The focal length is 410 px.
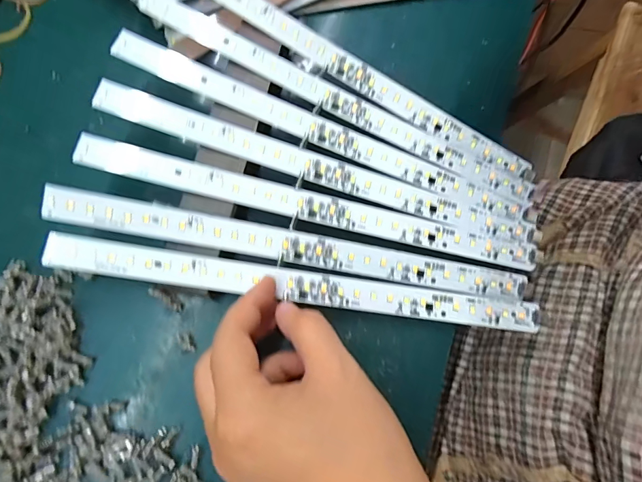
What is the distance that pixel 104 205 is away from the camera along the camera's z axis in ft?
0.741

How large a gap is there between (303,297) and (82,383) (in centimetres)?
13.5

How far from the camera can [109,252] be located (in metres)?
0.225

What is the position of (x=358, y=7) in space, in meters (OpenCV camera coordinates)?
(0.028, -0.175, 0.307)

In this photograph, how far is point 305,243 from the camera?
0.792ft

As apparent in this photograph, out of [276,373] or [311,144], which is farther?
[311,144]

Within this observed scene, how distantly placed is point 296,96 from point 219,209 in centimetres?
9.1

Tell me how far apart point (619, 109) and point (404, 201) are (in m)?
0.463

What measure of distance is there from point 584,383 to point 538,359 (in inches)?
1.04

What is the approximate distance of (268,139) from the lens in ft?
0.840

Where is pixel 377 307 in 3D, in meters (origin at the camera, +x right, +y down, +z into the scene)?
(0.033, 0.039, 0.240)

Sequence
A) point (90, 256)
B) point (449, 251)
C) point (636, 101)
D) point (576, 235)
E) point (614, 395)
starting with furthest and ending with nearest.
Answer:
point (636, 101)
point (576, 235)
point (449, 251)
point (90, 256)
point (614, 395)

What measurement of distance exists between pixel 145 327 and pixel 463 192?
0.216m

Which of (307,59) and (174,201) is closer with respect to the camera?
(174,201)

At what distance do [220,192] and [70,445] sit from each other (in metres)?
0.163

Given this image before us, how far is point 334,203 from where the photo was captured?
0.252 meters

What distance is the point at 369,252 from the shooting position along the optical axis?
24.6 cm

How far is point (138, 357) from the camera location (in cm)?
23.8

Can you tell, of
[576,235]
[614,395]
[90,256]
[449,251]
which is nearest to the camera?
[614,395]

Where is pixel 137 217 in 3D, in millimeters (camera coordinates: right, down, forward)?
(-104, -13, 229)

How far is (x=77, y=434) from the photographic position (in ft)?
0.726

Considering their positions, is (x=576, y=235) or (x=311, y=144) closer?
(x=311, y=144)

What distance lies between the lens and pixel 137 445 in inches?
8.70
